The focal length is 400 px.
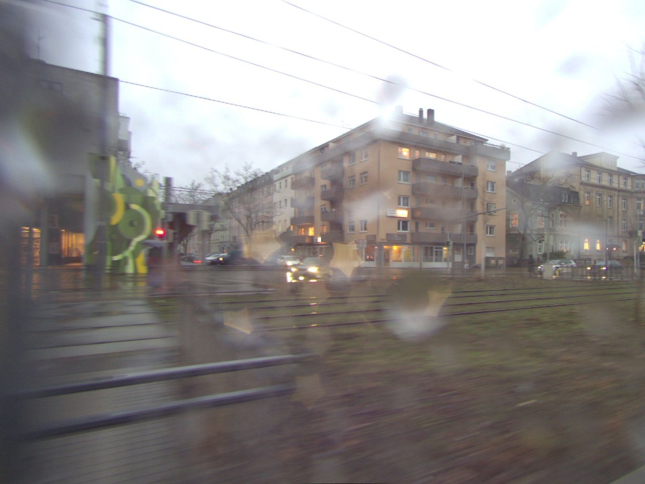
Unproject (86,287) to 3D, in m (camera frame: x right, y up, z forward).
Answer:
(-8.72, -1.62, 15.33)

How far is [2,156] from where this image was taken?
1.38 metres

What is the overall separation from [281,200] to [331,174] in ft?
63.8

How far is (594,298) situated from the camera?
42.6 ft

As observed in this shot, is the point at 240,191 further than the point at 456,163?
No

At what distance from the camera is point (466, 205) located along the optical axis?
50.7 meters

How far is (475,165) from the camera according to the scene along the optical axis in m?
49.4

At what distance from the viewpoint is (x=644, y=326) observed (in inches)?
287

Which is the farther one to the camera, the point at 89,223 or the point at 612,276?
the point at 89,223

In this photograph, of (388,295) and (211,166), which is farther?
(211,166)

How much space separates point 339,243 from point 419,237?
10788 millimetres

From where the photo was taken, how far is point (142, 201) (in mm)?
30824

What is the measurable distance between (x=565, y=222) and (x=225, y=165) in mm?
51397

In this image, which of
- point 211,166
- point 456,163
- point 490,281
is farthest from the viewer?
point 456,163

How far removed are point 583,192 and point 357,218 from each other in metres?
43.2

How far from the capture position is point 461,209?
158 feet

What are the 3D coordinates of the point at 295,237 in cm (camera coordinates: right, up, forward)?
(-411, 61, 6170)

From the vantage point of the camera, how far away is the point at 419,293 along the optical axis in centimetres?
1409

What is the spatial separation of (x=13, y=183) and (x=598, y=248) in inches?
3169

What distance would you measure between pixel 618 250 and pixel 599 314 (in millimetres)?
75654

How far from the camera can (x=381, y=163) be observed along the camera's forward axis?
44702 millimetres

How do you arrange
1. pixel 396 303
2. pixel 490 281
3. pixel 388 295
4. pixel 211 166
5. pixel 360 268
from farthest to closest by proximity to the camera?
pixel 360 268, pixel 211 166, pixel 490 281, pixel 388 295, pixel 396 303

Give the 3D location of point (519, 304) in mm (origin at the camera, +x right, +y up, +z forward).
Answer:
(5691, -1735, 11080)
